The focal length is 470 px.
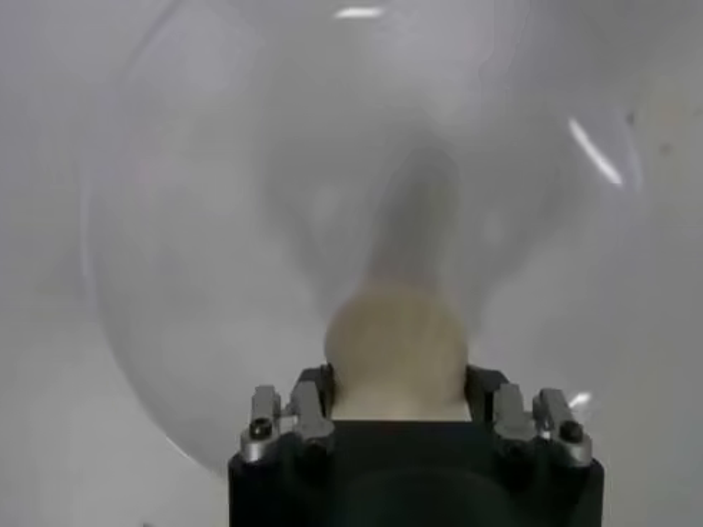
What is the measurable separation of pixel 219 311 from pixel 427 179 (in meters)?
0.136

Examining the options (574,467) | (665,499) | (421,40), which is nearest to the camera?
(574,467)

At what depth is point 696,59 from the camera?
273 millimetres

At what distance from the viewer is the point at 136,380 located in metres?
0.252

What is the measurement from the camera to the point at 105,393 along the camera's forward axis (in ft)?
0.861

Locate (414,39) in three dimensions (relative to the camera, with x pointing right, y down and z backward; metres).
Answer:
(0.034, -0.121, -0.251)

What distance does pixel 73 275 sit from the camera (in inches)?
10.10

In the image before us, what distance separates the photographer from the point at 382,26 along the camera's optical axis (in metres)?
0.248

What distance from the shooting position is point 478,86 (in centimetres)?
25.9

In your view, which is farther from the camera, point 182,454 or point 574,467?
point 182,454

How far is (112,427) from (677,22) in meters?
0.405

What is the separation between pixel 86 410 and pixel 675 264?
357 mm

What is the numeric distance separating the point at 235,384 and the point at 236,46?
0.583 ft

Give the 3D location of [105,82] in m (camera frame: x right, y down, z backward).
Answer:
(-0.128, -0.095, -0.251)

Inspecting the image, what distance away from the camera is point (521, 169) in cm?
26.7

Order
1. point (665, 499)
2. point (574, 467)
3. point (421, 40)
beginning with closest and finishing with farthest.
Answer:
1. point (574, 467)
2. point (421, 40)
3. point (665, 499)

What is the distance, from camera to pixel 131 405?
0.865ft

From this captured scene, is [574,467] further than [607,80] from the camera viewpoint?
No

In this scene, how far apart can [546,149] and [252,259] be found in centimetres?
17.8

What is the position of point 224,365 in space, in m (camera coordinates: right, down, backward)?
(-0.069, 0.056, -0.260)

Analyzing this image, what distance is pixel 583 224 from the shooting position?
0.892 feet

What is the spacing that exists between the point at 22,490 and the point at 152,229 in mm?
160

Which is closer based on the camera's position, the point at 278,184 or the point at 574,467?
the point at 574,467
